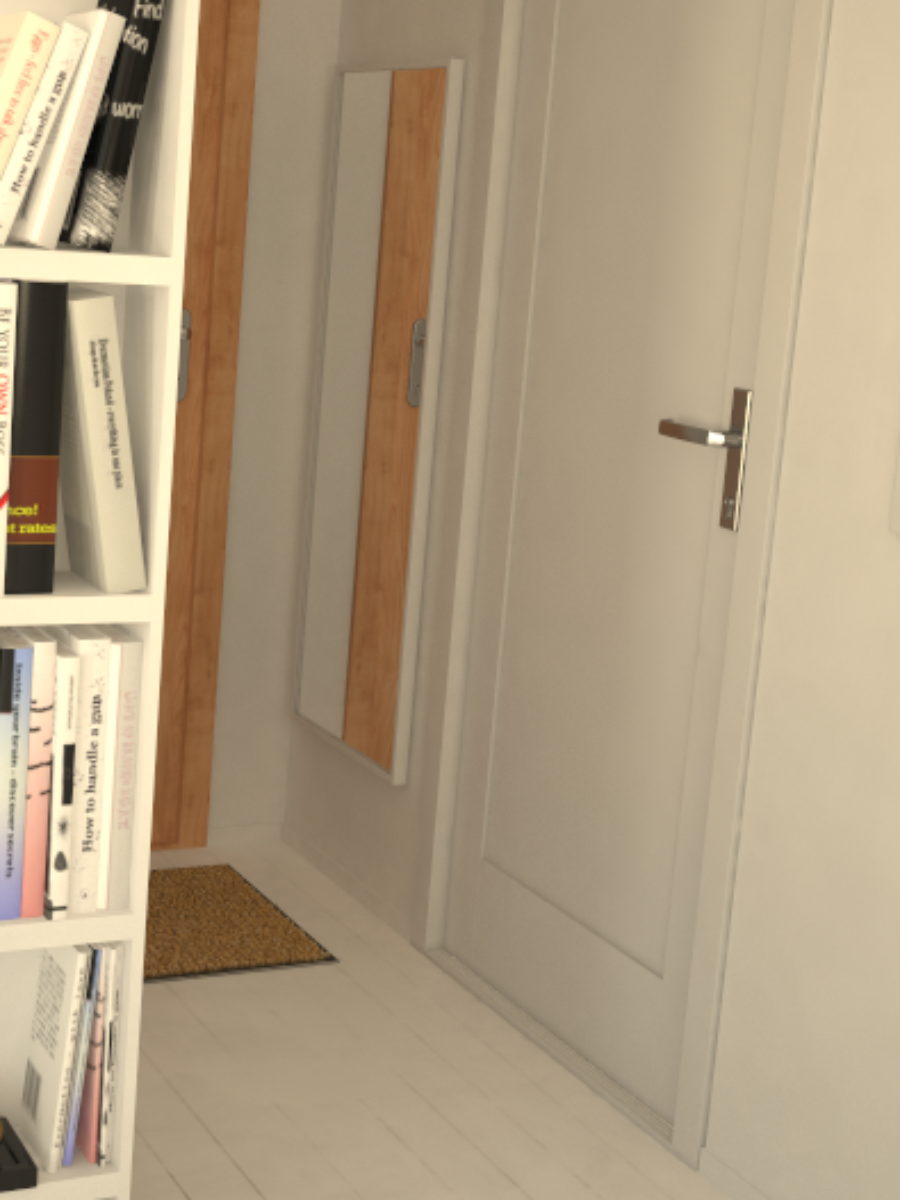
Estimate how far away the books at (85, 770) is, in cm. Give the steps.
Edges: (85, 628), (96, 910)
True span ≈ 31.4 cm
Span in the image = √((96 − 85)² + (910 − 628)²) = 282 px
Focal length ≈ 2020 px
Depth = focal length × true span / span in the image = 2020 × 31.4 / 282 = 224.9 cm
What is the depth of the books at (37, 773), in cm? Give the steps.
Edges: (41, 632), (37, 917)
True span ≈ 31.6 cm
Span in the image = √((41 − 37)² + (917 − 632)²) = 285 px
Depth = focal length × true span / span in the image = 2020 × 31.6 / 285 = 224.0 cm
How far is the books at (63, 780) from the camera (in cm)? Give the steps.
Edges: (69, 640), (57, 915)
True span ≈ 30.6 cm
Span in the image = √((69 − 57)² + (915 − 640)²) = 275 px
Depth = focal length × true span / span in the image = 2020 × 30.6 / 275 = 224.8 cm
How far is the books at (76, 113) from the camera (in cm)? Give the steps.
Edges: (101, 8), (38, 247)
True span ≈ 25.9 cm
Span in the image = √((101 − 38)² + (247 − 8)²) = 247 px
Depth = focal length × true span / span in the image = 2020 × 25.9 / 247 = 211.8 cm
